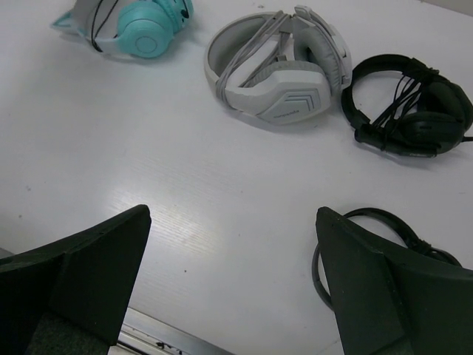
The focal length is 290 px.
The headset located at (x=429, y=132) is positioned to the gripper's right.
Measured along the approach axis, the fingertips are short of the headset located at (x=429, y=132) by 22 centimeters.
